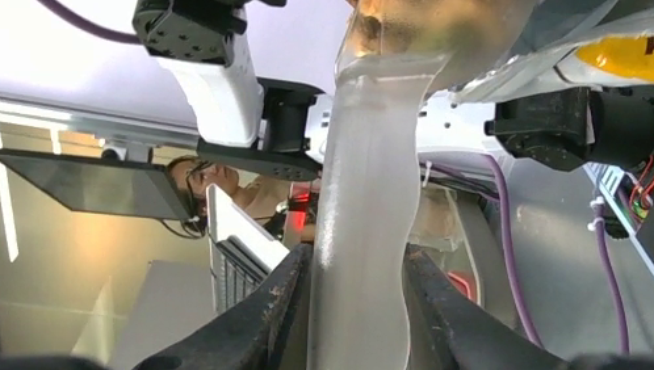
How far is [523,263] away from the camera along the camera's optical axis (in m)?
0.72

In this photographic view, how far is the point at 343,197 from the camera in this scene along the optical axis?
5.03 inches

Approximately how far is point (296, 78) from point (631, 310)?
515mm

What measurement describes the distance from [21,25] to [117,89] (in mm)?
140

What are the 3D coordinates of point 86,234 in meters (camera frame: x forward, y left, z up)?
(2.915, 1.204, -0.247)

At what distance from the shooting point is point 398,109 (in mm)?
133

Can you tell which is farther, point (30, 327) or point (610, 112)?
point (30, 327)

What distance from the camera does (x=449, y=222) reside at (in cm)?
87.2

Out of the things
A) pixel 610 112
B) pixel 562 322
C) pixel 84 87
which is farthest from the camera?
pixel 84 87

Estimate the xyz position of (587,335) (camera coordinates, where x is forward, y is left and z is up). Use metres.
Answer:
(0.549, -0.260, -0.150)

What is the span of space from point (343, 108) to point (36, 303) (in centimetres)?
351.4

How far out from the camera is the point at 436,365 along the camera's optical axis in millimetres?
70

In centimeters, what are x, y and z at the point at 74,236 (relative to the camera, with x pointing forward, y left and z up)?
(293.2, 126.9, -26.1)

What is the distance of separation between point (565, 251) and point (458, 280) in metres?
0.20

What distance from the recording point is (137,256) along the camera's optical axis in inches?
116.90

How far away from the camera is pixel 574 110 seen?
1.436ft

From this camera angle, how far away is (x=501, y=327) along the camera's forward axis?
87 mm

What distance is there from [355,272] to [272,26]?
687 mm

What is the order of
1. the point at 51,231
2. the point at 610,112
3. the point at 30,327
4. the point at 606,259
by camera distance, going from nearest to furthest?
the point at 610,112 < the point at 606,259 < the point at 51,231 < the point at 30,327

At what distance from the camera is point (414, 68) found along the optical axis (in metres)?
0.13

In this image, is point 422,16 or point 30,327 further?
point 30,327

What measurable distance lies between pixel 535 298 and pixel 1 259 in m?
3.06

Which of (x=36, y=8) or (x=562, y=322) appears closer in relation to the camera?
(x=562, y=322)
